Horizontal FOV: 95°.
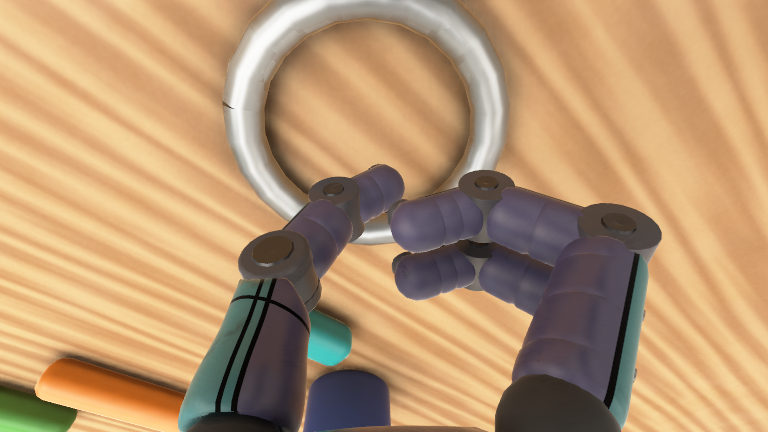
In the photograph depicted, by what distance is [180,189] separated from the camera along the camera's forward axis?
0.15 metres

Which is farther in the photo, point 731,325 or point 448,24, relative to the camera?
point 731,325

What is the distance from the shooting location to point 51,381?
202mm

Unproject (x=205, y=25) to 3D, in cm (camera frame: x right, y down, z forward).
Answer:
(-5.8, -6.2, 11.5)

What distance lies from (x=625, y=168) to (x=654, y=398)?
0.23 m

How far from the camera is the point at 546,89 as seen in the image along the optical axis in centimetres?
13.1

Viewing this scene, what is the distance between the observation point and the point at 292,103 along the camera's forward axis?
131mm

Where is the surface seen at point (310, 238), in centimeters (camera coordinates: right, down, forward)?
(-1.5, 0.5, 7.1)

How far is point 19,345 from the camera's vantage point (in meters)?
0.21

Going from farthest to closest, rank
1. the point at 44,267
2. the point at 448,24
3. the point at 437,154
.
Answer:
the point at 44,267, the point at 437,154, the point at 448,24

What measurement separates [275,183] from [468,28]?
0.09 metres

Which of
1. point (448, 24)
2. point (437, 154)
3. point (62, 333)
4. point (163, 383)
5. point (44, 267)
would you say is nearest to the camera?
point (448, 24)

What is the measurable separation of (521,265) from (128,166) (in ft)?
0.50

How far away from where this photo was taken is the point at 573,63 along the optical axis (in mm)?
125

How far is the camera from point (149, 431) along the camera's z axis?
0.915 feet

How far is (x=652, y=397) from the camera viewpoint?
10.69 inches

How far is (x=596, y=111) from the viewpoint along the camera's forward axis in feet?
0.45

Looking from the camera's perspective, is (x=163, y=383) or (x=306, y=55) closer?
(x=306, y=55)

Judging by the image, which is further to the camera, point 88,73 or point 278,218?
point 278,218

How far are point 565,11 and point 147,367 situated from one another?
289 millimetres

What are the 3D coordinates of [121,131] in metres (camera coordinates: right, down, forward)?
(-0.100, -0.032, 0.135)

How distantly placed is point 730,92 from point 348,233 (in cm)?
15.7
